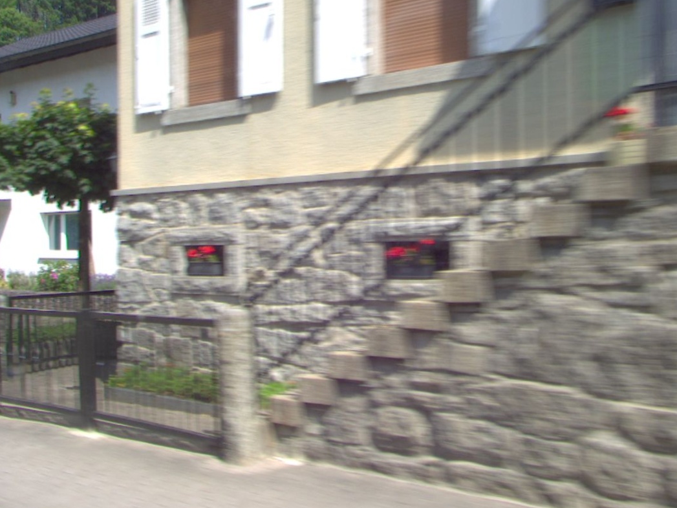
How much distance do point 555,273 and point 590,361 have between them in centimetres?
50

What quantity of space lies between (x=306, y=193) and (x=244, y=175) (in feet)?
2.67

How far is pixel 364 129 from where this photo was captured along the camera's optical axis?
221 inches

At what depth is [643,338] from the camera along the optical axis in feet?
10.8

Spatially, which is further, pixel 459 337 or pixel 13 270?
pixel 13 270

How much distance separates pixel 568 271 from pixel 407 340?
42.3 inches

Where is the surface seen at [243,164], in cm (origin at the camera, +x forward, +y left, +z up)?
(632, 94, 85)

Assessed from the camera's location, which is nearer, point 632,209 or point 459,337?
point 632,209

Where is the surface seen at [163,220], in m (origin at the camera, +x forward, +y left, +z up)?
(6.89, 1.90, 0.35)

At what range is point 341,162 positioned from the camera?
572 centimetres

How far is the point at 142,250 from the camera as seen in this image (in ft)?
23.4

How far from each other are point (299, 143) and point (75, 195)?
17.6 ft

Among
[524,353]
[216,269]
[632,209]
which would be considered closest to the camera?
[632,209]

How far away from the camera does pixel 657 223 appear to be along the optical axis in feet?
10.8

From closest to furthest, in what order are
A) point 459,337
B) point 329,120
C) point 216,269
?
1. point 459,337
2. point 329,120
3. point 216,269

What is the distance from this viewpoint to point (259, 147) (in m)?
6.22

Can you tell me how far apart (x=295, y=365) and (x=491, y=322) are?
262 cm

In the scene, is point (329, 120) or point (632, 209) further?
point (329, 120)

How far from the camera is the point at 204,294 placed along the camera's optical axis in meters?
6.52

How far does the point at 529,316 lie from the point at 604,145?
64.8 inches

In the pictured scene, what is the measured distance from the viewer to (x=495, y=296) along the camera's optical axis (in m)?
3.74

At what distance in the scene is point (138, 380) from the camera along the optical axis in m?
6.69

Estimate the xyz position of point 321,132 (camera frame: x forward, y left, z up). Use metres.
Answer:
(5.82, 0.15, 1.06)
